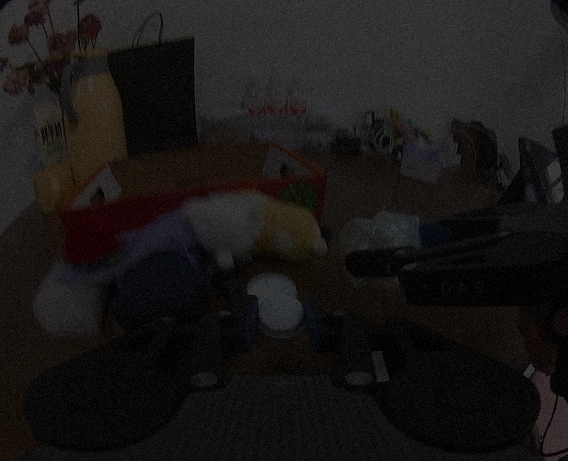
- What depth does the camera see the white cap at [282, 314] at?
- The white cap at [282, 314] sits about 131 mm away.
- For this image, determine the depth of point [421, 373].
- 57 mm.
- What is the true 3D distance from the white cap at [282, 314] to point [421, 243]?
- It's about 115 mm.
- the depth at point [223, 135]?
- It's about 599 mm away.
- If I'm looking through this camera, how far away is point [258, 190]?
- Somewhere near 293 mm.
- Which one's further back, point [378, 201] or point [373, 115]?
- Looks like point [373, 115].
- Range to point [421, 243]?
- Looks like 174 mm.
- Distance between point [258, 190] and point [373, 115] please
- They're about 715 mm apart.
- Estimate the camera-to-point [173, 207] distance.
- About 268 mm from the camera.
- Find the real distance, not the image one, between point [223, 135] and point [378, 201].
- The distance is about 396 mm.
